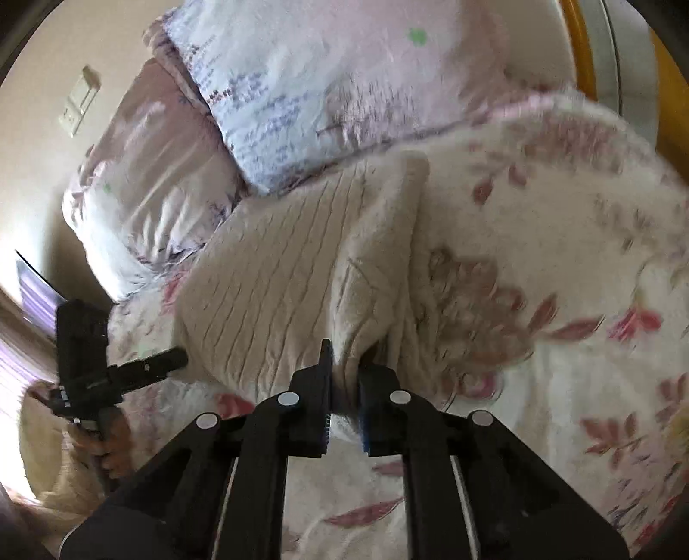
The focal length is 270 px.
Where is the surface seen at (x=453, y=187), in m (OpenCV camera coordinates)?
(0.100, -0.085, 0.216)

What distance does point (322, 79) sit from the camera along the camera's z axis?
237mm

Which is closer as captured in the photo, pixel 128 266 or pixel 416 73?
pixel 416 73

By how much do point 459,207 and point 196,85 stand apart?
395 mm

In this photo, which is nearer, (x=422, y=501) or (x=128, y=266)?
(x=422, y=501)

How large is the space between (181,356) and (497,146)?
367mm

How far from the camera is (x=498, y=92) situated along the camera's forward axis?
23.5 centimetres

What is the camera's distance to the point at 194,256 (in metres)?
0.397

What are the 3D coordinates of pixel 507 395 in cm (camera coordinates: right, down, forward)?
(8.5, 5.9, 10.9)

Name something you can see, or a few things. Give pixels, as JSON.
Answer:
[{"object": "wall switch plate", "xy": [80, 101]}]

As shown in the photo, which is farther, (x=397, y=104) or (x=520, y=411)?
(x=397, y=104)

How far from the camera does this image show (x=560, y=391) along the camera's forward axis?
94mm

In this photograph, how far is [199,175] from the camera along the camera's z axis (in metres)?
0.335

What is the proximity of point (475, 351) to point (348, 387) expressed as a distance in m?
0.083

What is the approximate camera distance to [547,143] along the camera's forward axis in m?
0.191

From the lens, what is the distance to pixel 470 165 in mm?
222

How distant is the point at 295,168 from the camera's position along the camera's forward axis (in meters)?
0.332
